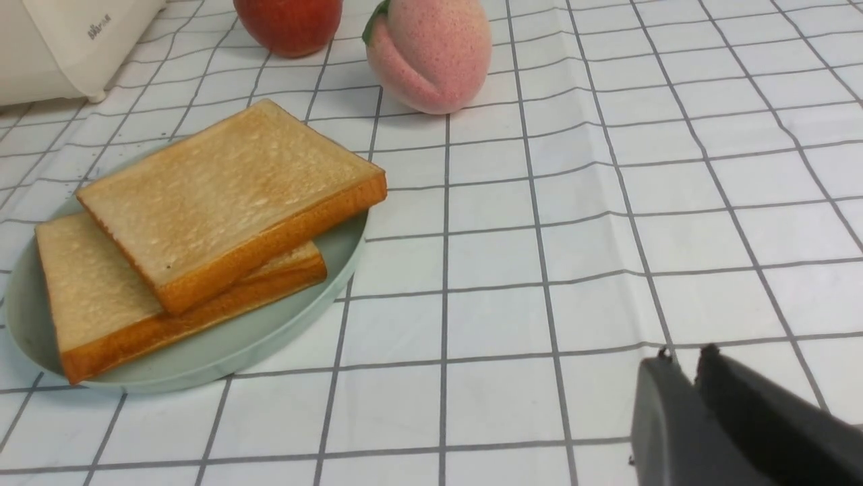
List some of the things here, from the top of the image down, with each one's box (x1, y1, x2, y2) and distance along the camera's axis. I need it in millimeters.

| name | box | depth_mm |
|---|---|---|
| pink peach | [363, 0, 492, 114] | 353 |
| white plastic appliance | [0, 0, 165, 106] | 415 |
| toasted bread slice | [77, 100, 387, 315] | 286 |
| light green plate | [5, 196, 367, 393] | 278 |
| toasted bread slice | [36, 213, 327, 384] | 260 |

